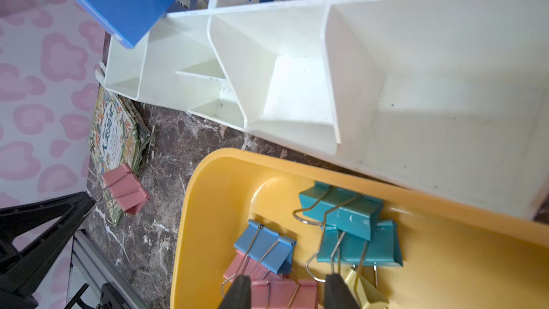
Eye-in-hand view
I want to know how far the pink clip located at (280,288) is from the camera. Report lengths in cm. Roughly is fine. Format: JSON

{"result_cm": 18}

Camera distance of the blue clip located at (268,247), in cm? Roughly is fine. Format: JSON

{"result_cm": 20}

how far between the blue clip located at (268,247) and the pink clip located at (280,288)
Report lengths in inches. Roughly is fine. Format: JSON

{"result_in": 1}

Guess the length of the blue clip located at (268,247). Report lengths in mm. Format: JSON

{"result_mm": 50}

